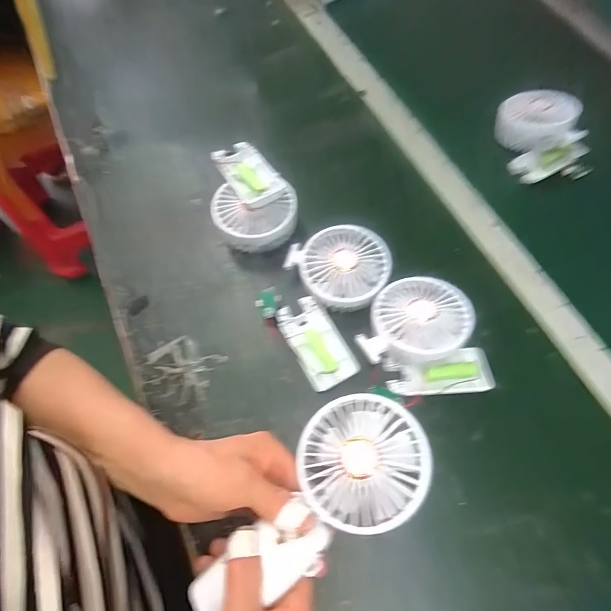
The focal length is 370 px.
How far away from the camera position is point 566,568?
286 millimetres

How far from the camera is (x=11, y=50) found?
0.88 metres

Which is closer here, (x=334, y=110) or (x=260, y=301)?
(x=260, y=301)

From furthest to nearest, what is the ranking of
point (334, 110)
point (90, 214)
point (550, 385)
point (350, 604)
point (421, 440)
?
point (334, 110)
point (90, 214)
point (550, 385)
point (350, 604)
point (421, 440)

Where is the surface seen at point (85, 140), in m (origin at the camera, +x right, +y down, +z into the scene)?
(-0.290, -0.218, 0.507)

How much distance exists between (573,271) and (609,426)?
1.012ft

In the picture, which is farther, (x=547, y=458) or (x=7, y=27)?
(x=7, y=27)

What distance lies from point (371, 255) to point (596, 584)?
0.33 metres

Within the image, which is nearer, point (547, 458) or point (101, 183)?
point (547, 458)

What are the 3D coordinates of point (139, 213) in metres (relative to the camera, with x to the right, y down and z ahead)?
(-0.203, -0.112, 0.465)

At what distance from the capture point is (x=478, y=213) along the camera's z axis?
1.464 ft

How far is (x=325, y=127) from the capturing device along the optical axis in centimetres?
50.8

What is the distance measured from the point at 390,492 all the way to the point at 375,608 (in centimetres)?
13.3

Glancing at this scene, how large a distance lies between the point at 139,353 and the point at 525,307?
40.3 cm

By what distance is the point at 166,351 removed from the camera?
378mm

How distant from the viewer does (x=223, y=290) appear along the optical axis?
1.320 ft

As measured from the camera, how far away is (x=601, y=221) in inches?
20.16

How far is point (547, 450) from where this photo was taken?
1.066 feet

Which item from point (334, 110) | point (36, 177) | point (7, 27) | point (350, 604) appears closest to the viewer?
point (350, 604)

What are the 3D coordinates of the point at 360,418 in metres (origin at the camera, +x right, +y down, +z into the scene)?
(0.038, 0.079, 0.254)

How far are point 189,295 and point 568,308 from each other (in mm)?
406

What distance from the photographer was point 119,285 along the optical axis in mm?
412

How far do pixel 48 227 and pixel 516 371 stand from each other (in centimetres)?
123.2
